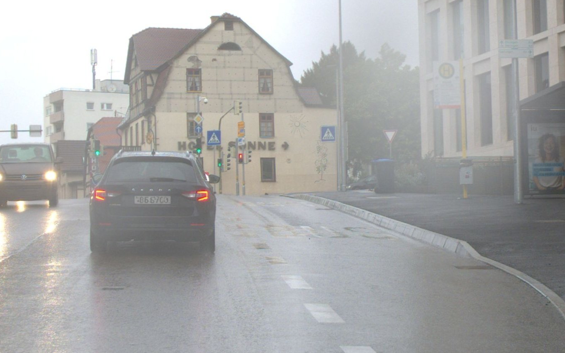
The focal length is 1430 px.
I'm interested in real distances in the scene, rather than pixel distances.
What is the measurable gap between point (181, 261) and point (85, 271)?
1652mm

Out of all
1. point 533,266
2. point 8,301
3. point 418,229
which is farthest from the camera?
point 418,229

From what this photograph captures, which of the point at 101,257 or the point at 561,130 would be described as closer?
the point at 101,257

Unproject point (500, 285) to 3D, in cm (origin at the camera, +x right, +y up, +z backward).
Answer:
(248, -124, -1639)

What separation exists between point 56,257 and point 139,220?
1319mm

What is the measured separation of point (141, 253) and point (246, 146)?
5990 cm

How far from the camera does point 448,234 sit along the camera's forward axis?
24.0m

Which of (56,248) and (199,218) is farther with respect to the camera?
(56,248)

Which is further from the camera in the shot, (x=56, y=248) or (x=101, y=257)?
(x=56, y=248)

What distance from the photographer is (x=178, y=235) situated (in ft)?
63.0

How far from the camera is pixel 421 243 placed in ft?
77.3

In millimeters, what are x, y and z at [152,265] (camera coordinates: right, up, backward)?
(-1638, -1121, -18037)

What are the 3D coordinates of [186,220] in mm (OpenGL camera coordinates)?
(-1282, -583, -19038)

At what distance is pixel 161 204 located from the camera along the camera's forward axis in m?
19.0

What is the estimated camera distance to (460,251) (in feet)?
71.5

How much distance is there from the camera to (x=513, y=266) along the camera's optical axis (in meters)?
18.9

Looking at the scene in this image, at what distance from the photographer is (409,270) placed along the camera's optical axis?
706 inches

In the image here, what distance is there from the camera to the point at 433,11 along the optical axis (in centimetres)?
6970

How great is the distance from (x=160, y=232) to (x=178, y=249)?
33 cm

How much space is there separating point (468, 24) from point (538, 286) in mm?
51292

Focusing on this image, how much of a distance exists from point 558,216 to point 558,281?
436 inches

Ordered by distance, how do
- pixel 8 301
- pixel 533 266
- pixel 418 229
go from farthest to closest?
pixel 418 229, pixel 533 266, pixel 8 301

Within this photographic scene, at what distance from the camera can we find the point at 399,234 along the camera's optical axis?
25981 millimetres
